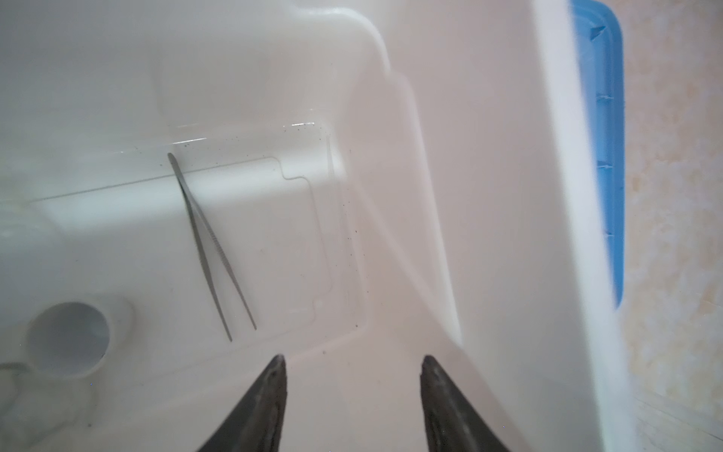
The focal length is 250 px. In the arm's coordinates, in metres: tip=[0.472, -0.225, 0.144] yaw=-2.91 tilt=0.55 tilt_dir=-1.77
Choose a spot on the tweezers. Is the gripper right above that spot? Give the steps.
Tweezers: at (200, 247)
Going straight down, the gripper lands at: (312, 293)
Error right in the image ≈ -0.085 m
Error up in the image ≈ 0.037 m
Image right, in the arm's axes = (cos(yaw), sin(yaw)) = (cos(-2.91), sin(-2.91)) = (-0.973, -0.230)
Image up, in the arm's axes = (-sin(yaw), cos(yaw)) = (0.230, -0.973)
Move = error right * image right + error up * image up = -0.085 * (-0.973, -0.230) + 0.037 * (0.230, -0.973) = (0.091, -0.016) m
Goal = tip + move = (0.472, -0.225) + (0.091, -0.016) = (0.563, -0.241) m
Distance to move = sqrt(0.091^2 + (-0.016)^2) = 0.092 m
Lined up (within 0.02 m)? 0.092 >= 0.02, so no
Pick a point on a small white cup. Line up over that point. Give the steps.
Small white cup: at (68, 336)
Going straight down, the gripper lands at: (312, 293)
Error right in the image ≈ -0.152 m
Error up in the image ≈ -0.011 m
Image right, in the arm's axes = (cos(yaw), sin(yaw)) = (cos(-2.91), sin(-2.91)) = (-0.973, -0.230)
Image up, in the arm's axes = (-sin(yaw), cos(yaw)) = (0.230, -0.973)
Move = error right * image right + error up * image up = -0.152 * (-0.973, -0.230) + (-0.011) * (0.230, -0.973) = (0.145, 0.046) m
Goal = tip + move = (0.472, -0.225) + (0.145, 0.046) = (0.617, -0.179) m
Distance to move = sqrt(0.145^2 + 0.046^2) = 0.152 m
Lined up before the move (within 0.02 m)? 0.152 >= 0.02, so no
